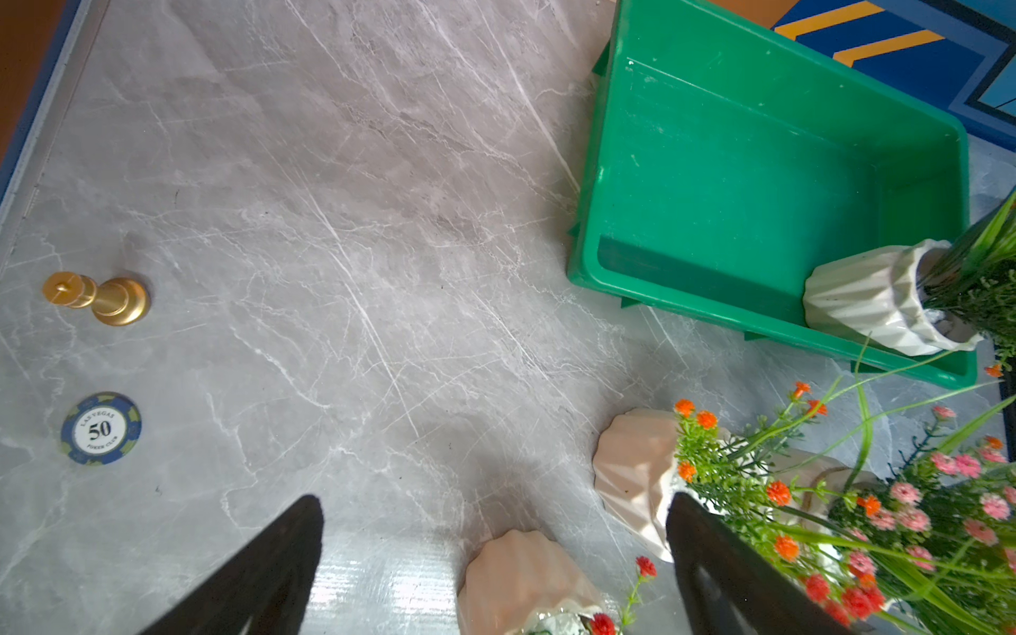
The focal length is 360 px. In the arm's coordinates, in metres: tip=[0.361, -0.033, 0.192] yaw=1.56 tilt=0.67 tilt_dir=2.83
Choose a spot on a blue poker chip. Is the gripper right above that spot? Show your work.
Blue poker chip: at (100, 433)
Spot straight below the gripper: (444, 427)
Offset right in the image ≈ -0.212 m
Offset up in the image ≈ 0.004 m
Image right, in the arm's axes = (cos(yaw), sin(yaw)) = (cos(1.56), sin(1.56)) = (0.011, 1.000)
Image up, in the arm's axes = (-sin(yaw), cos(yaw)) = (-1.000, 0.011)
Move = offset right · image right + offset up · image up = -0.212 · (0.011, 1.000) + 0.004 · (-1.000, 0.011) = (-0.006, -0.212) m
Target = tip + move = (0.361, -0.033) + (-0.006, -0.212) = (0.355, -0.245) m
Length of the move = √((-0.006)² + (-0.212)²) = 0.212 m
Lined up (within 0.02 m)? 0.212 ≥ 0.02, so no
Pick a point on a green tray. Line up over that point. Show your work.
Green tray: at (763, 164)
Spot straight below the gripper: (444, 427)
Offset right in the image ≈ 0.317 m
Offset up in the image ≈ 0.233 m
Image right, in the arm's axes = (cos(yaw), sin(yaw)) = (cos(1.56), sin(1.56)) = (0.011, 1.000)
Image up, in the arm's axes = (-sin(yaw), cos(yaw)) = (-1.000, 0.011)
Move = offset right · image right + offset up · image up = 0.317 · (0.011, 1.000) + 0.233 · (-1.000, 0.011) = (-0.230, 0.320) m
Target = tip + move = (0.361, -0.033) + (-0.230, 0.320) = (0.131, 0.287) m
Length of the move = √((-0.230)² + 0.320²) = 0.394 m
Lined up before moving (within 0.02 m)? 0.394 ≥ 0.02, so no
